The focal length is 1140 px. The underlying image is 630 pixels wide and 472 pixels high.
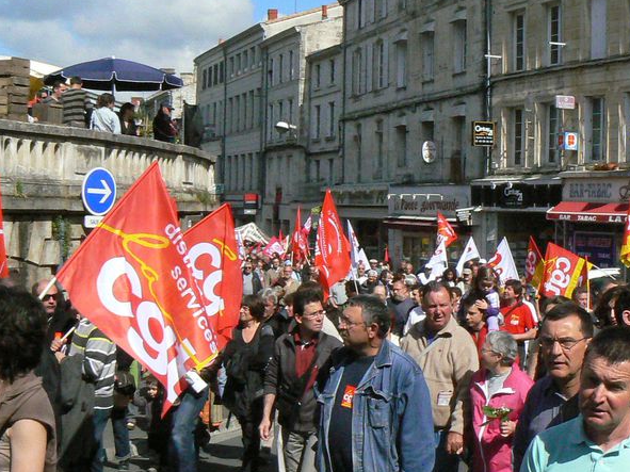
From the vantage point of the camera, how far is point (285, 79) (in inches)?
2455

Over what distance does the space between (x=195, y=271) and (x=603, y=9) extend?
2697cm

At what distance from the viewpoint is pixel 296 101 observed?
5999 centimetres

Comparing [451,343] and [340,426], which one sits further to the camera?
[451,343]

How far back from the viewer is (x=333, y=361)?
6.05m

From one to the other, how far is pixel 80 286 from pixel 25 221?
25.7 feet

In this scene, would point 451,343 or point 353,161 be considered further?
point 353,161

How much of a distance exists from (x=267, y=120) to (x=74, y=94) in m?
45.2

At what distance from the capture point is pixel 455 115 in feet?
137

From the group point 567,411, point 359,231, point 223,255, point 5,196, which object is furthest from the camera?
point 359,231

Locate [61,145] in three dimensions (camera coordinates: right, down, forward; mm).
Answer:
(-3296, -1181, 14962)

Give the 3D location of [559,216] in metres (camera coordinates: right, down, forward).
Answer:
(7.45, -0.58, 34.72)

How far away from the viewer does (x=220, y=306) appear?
9262 mm

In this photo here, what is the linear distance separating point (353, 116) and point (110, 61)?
95.8 feet

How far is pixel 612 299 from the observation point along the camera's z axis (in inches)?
280

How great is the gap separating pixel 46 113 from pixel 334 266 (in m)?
5.17

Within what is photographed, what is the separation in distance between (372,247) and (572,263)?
33.5 meters

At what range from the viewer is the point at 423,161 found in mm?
44525

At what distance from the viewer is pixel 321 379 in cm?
620

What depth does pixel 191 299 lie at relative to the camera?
7509mm

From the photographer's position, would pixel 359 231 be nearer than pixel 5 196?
No

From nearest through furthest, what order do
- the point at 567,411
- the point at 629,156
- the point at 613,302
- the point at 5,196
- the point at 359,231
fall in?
1. the point at 567,411
2. the point at 613,302
3. the point at 5,196
4. the point at 629,156
5. the point at 359,231

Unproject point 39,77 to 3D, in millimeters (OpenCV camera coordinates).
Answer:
(-5253, -3038, 21953)
